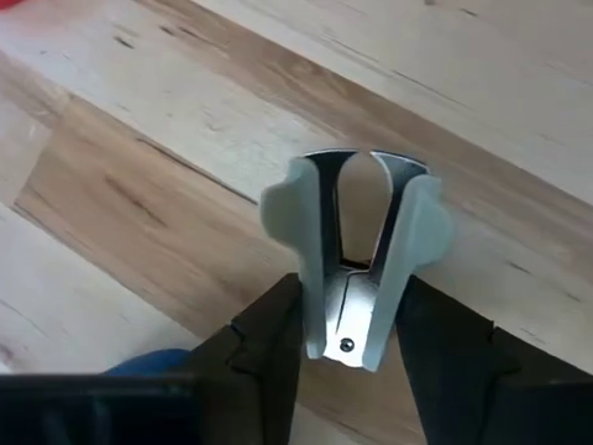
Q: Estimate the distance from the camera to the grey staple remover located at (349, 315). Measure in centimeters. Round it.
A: 10 centimetres
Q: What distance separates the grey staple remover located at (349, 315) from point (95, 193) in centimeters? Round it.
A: 9 centimetres
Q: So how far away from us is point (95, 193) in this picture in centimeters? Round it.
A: 13 centimetres
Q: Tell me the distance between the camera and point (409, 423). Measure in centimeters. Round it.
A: 11 centimetres
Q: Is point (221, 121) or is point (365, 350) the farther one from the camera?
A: point (221, 121)
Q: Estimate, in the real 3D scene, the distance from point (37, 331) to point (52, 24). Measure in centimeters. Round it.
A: 10 centimetres
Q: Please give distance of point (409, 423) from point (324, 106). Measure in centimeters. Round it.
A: 9 centimetres
